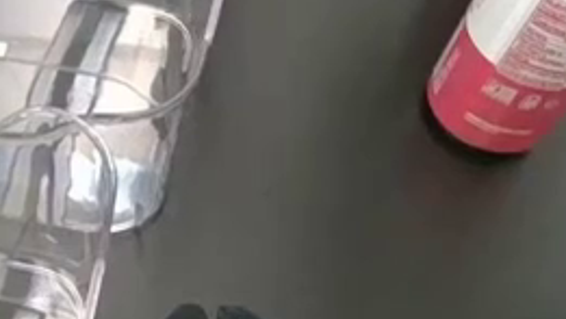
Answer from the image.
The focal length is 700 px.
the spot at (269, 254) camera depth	33 cm
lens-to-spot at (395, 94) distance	40 cm
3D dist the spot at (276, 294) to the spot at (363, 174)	8 cm
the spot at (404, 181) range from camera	37 cm
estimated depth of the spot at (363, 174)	36 cm
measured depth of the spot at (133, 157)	34 cm
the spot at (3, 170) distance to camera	32 cm
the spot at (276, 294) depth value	32 cm
